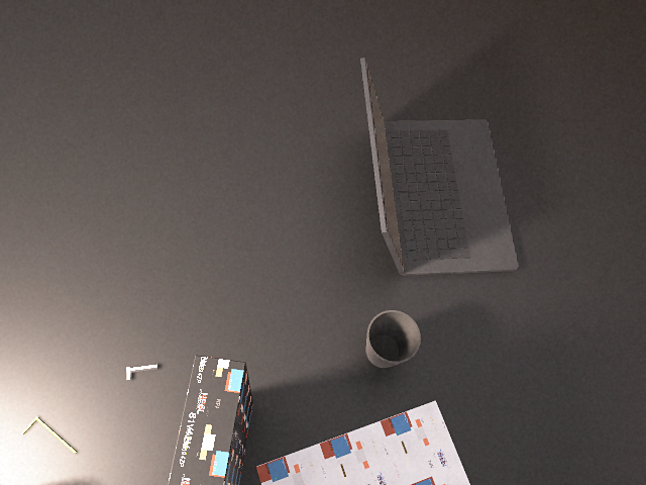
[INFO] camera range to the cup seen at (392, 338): 98.3 cm.
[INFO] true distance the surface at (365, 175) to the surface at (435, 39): 36.5 cm.
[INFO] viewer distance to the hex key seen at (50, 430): 88.6 cm.
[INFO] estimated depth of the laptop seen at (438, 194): 108.9 cm.
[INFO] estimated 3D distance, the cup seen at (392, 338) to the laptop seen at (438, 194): 28.4 cm.
